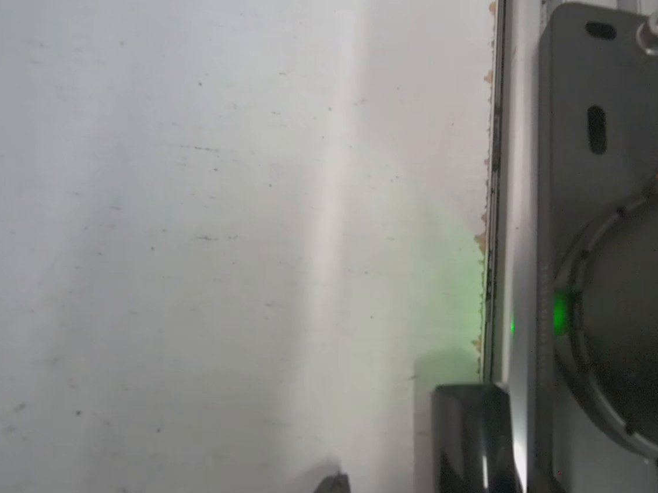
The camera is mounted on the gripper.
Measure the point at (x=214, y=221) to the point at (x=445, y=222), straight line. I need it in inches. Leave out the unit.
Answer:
2.6
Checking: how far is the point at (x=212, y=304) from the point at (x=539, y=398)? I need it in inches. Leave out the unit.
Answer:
3.5
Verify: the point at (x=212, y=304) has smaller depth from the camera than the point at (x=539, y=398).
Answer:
no
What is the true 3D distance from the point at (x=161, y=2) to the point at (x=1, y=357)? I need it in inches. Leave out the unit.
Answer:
4.1
